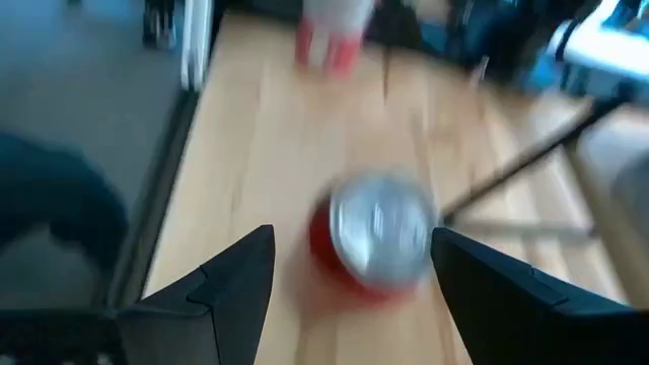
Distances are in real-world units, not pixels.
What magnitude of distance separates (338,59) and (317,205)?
0.506 feet

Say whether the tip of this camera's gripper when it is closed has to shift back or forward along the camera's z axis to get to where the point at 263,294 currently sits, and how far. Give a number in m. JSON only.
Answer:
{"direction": "back", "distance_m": 0.020}

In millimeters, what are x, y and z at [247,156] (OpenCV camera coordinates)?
(-72, -22, 288)

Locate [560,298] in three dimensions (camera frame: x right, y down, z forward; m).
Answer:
(0.044, 0.022, 0.062)

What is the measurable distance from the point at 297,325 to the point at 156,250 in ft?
0.37

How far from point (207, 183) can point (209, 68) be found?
130 mm

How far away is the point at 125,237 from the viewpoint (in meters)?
0.23

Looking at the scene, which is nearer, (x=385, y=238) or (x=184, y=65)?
(x=385, y=238)

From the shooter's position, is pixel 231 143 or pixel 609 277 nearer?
pixel 231 143

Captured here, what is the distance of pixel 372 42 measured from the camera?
1.289 ft

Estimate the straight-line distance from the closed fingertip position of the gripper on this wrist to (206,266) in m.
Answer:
0.05

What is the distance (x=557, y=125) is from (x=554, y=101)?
45mm

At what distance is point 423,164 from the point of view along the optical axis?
333mm

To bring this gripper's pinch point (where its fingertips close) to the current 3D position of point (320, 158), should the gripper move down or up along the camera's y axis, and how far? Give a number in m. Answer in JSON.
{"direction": "up", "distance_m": 0.040}

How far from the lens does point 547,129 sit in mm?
412

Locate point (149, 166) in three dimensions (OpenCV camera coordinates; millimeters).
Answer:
(-145, -12, 262)

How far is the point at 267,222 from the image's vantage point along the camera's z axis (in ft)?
0.86

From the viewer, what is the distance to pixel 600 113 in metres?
0.16

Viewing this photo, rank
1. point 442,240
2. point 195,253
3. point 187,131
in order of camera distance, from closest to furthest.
1. point 442,240
2. point 195,253
3. point 187,131

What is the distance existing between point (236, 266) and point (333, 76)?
0.32m

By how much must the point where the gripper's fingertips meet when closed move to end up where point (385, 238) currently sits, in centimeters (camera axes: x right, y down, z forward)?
(1.4, 0.7, 3.6)

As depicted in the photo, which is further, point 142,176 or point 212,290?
point 142,176

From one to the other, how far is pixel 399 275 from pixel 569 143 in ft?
0.40

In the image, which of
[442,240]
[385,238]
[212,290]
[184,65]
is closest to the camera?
[212,290]

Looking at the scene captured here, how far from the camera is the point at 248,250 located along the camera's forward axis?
0.277 feet

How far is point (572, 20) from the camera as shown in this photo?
375 millimetres

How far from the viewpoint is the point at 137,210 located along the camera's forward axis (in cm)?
24.3
